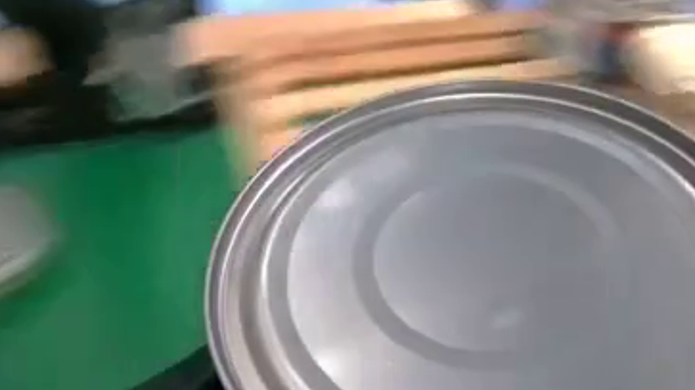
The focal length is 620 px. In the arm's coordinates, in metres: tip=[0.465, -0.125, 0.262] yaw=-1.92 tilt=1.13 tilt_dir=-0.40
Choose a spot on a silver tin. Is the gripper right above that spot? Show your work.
Silver tin: pixel (500, 322)
Spot straight below the gripper: (494, 353)
Error right in the image ≈ -0.004 m
Error up in the image ≈ -0.011 m (as if seen from straight overhead; perspective puts the point's pixel above the landing spot)
Image right, in the arm's axes = (cos(yaw), sin(yaw)) = (cos(-1.92), sin(-1.92)) = (-0.342, -0.940)
Image up, in the arm's axes = (-sin(yaw), cos(yaw)) = (0.940, -0.342)
Move = error right * image right + error up * image up = -0.004 * (-0.342, -0.940) + (-0.011) * (0.940, -0.342) = (-0.009, 0.008) m
New position = tip + move = (0.465, -0.125) + (-0.009, 0.008) = (0.456, -0.117) m
Length of the move = sqrt((-0.009)^2 + 0.008^2) = 0.012 m
Lined up (within 0.02 m)? 0.012 < 0.02, so yes
